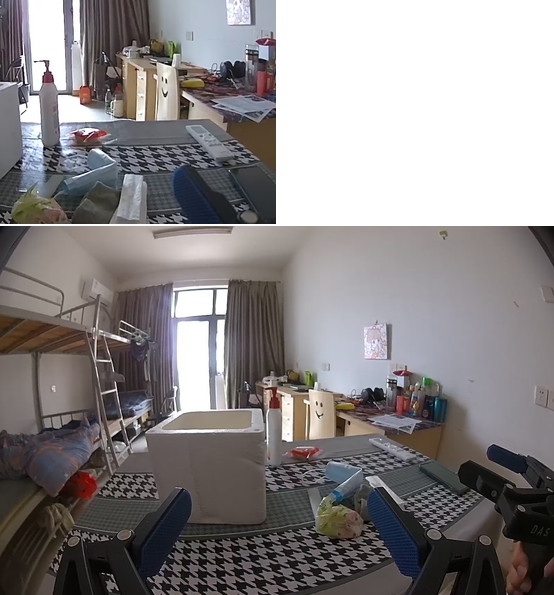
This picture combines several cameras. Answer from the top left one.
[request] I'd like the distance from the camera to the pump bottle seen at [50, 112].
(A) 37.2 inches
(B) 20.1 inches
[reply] B
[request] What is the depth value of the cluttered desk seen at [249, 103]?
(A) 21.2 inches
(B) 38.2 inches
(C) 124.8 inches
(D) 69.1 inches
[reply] B
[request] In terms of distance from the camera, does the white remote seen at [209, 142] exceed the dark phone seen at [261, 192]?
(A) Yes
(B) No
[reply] A
